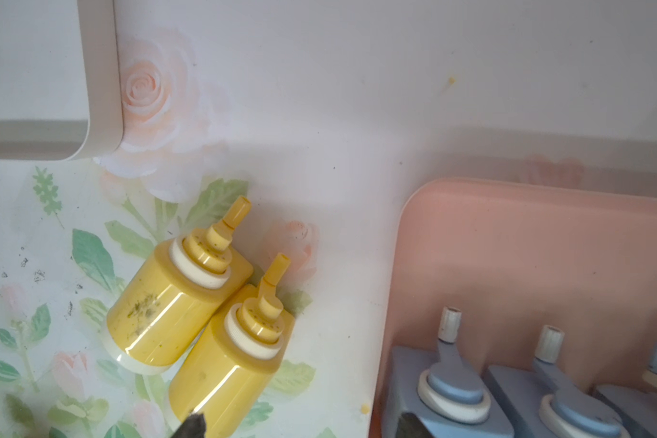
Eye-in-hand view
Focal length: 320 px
the pink tray seen at column 570, row 251 sideways distance from gripper: 6.8 inches to the right
gripper advance to level with the pink tray seen at column 570, row 251: 4.8 inches
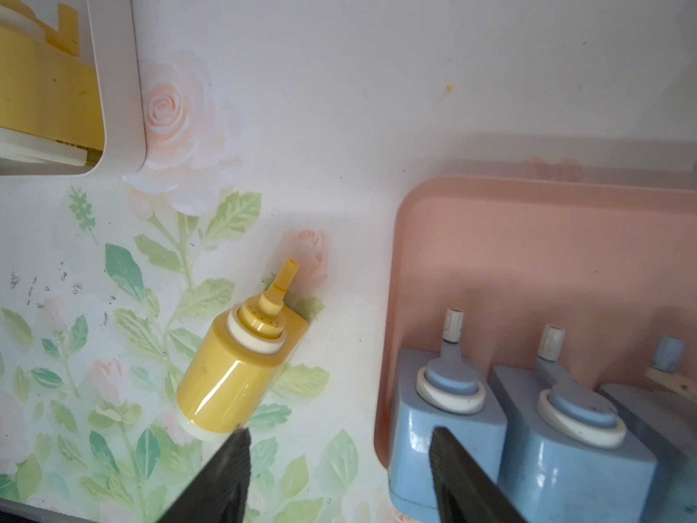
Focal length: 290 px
the pink tray seen at column 562, row 235 sideways distance from gripper: 5.7 inches to the right
gripper advance to level with the pink tray seen at column 562, row 235: 4.7 inches
